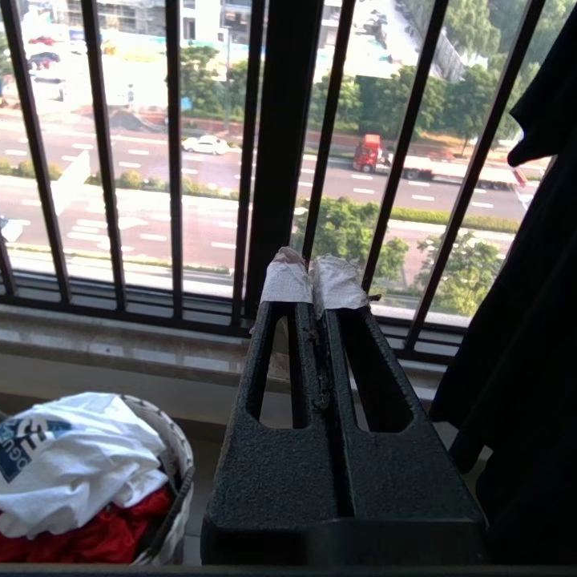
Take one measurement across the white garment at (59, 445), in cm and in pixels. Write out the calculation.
Physical size ≈ 19.8 cm
Endpoints: (43, 403), (89, 519)
Size in the image = √((89 − 43)² + (519 − 403)²) = 125 px
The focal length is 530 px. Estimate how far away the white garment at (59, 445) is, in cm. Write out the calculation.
Distance = focal length × physical size ÷ size in the image = 530 × 19.8 ÷ 125 = 84.0 cm
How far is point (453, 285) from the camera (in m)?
1.076
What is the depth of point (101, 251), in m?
1.119
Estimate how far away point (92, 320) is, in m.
1.199
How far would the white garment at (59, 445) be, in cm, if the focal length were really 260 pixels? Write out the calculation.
Distance = focal length × physical size ÷ size in the image = 260 × 19.8 ÷ 125 = 41.2 cm
